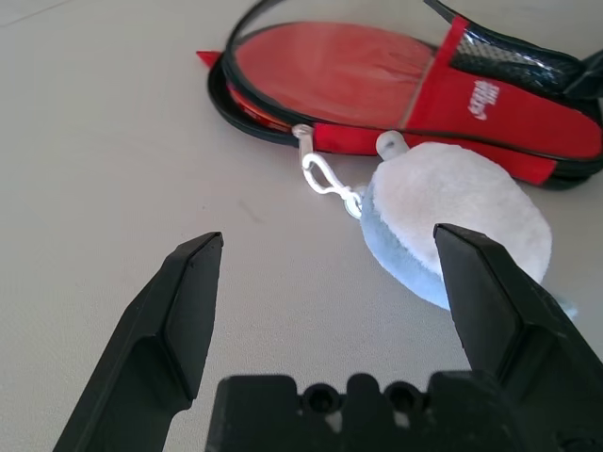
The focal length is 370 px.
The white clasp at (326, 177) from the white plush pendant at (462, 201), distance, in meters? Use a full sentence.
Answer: The distance separating the white clasp at (326, 177) and the white plush pendant at (462, 201) is roughly 0.091m.
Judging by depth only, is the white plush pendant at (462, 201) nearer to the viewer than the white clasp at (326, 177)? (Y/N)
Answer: Y
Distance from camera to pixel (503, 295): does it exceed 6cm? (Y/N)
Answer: Y
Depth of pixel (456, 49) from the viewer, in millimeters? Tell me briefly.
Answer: The camera sees pixel (456, 49) at a depth of 291mm.
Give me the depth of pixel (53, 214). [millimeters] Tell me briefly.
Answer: From the lens, pixel (53, 214) is about 227mm away.
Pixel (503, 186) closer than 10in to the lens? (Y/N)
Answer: Y
